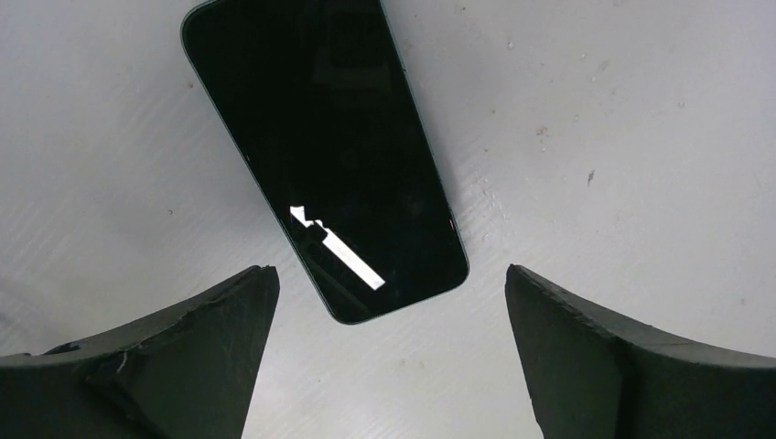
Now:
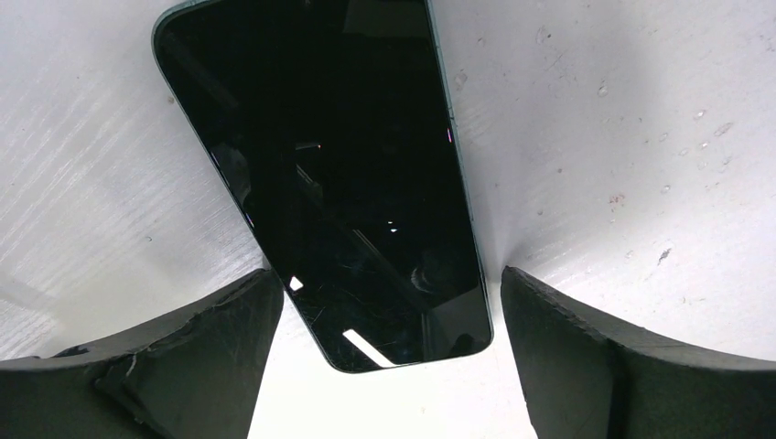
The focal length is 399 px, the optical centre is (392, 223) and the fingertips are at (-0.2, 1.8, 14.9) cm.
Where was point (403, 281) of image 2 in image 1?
[387, 219]
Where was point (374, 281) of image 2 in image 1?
[363, 222]
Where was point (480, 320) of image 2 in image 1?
[455, 250]
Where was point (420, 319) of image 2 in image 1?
[405, 257]
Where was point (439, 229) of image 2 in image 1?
[409, 166]
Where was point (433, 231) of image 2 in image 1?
[404, 169]
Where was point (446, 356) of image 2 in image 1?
[431, 294]
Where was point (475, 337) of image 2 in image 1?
[453, 270]
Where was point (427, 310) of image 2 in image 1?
[410, 246]
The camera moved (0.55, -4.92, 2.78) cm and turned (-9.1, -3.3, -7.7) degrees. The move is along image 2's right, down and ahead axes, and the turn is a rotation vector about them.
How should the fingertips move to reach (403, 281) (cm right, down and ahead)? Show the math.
Match in image 1: (387, 219)
Lens distortion: small
Without the rotation = (387, 219) rotated by (9.1, 3.3, 7.7) degrees = (415, 156)
Parallax in y = 156 - 281 = -125 px
Pixels from centre = 156 - 223 = -67 px
Depth = (focal length × move down - pixels from centre × move ahead) / parallax = (399 × (-4.92) - (-67) × 2.78) / (-125) = (-1963.08 - (-186.26)) / (-125) = -1776.82 / (-125) = 14.2 cm
Right of the camera = (x - centre x) × depth / focal length = (403 - 392) × 14.2 / 399 = 0.4 cm
Down from the camera = (y - centre y) × depth / focal length = (281 - 223) × 14.2 / 399 = 2.1 cm
From the fingertips = (right, down, depth) - fingertips = (0.4, 2.1, 14.2) - (-0.2, 1.8, 14.9) = (0.6, 0.3, -0.7) cm
Would the fingertips close on that exact spot? yes
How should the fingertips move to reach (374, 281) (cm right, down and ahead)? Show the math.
Match in image 1: (363, 222)
Lens distortion: small
Without the rotation = (363, 222) rotated by (9.1, 3.3, 7.7) degrees = (390, 156)
Parallax in y = 156 - 281 = -125 px
Pixels from centre = 156 - 223 = -67 px
Depth = (focal length × move down - pixels from centre × move ahead) / parallax = (399 × (-4.92) - (-67) × 2.78) / (-125) = (-1963.08 - (-186.26)) / (-125) = -1776.82 / (-125) = 14.2 cm
Right of the camera = (x - centre x) × depth / focal length = (374 - 392) × 14.2 / 399 = -0.6 cm
Down from the camera = (y - centre y) × depth / focal length = (281 - 223) × 14.2 / 399 = 2.1 cm
From the fingertips = (right, down, depth) - fingertips = (-0.6, 2.1, 14.2) - (-0.2, 1.8, 14.9) = (-0.4, 0.3, -0.7) cm
Would the fingertips close on that exact spot? yes
